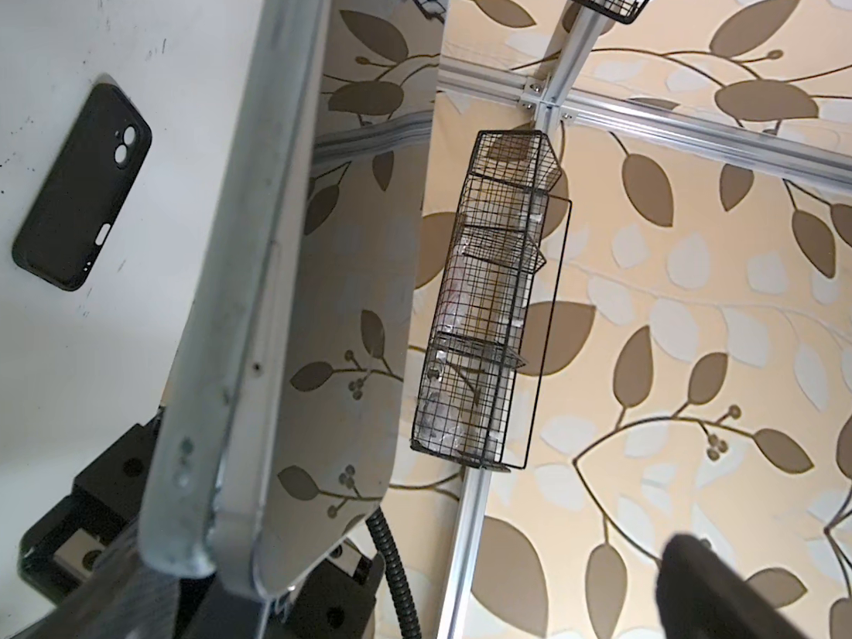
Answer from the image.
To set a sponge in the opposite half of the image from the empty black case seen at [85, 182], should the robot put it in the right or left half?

right

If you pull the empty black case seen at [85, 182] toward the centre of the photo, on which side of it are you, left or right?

right

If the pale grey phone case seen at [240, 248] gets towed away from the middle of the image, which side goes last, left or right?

right

